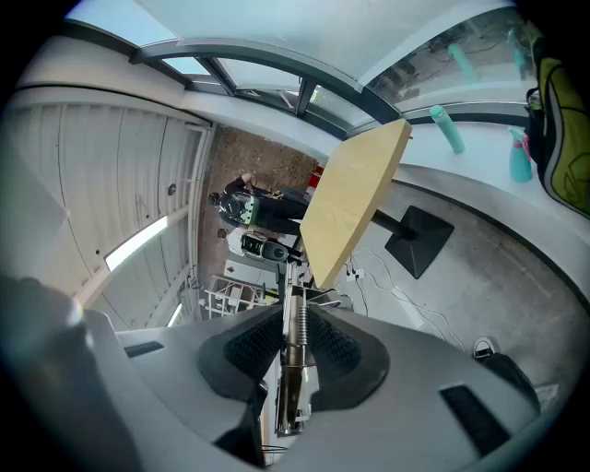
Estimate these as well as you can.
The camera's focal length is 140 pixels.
**Please tell me the depth of the surface at (334, 162) as seen from the camera.**
0.76 m

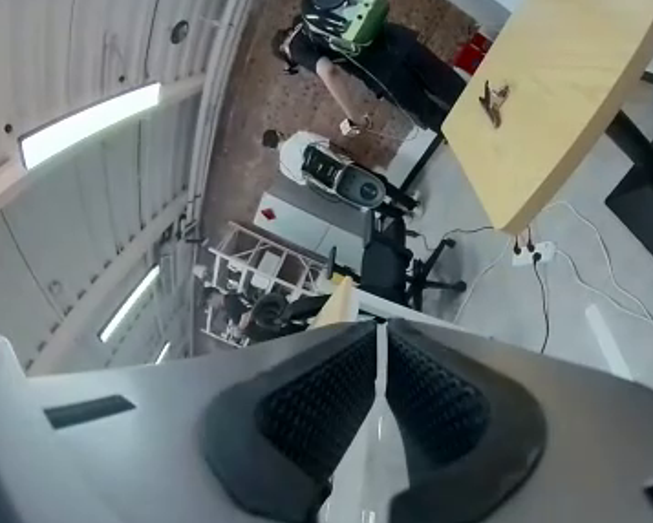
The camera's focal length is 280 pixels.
**Please tell me the depth of the surface at (156, 2) as seen from the camera.**
1.58 m

